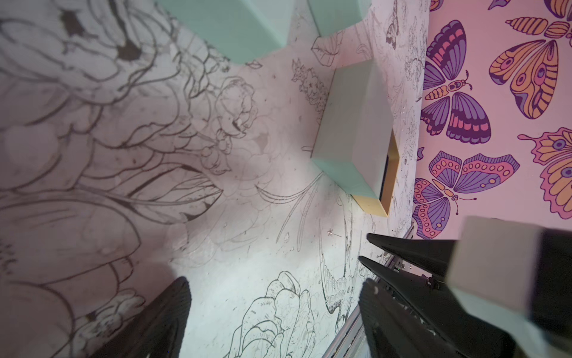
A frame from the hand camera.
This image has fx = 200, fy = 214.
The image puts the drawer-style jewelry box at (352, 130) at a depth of 16.3 centimeters.
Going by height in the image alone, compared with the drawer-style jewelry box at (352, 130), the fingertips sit lower.
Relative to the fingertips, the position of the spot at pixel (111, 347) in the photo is lower.
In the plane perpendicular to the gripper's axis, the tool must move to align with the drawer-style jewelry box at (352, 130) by 6.3 centimeters to the right and 4.5 centimeters up.
